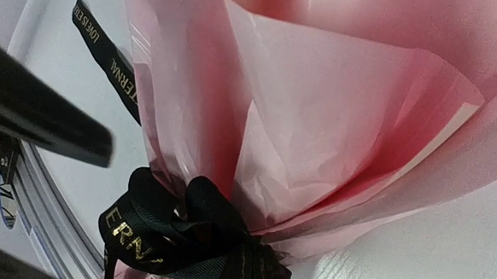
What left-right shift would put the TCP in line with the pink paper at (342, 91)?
About 1.9 cm right, I think.

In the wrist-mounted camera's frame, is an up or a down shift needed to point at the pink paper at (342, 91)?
The answer is up.

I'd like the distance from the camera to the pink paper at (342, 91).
6.6 cm, roughly.

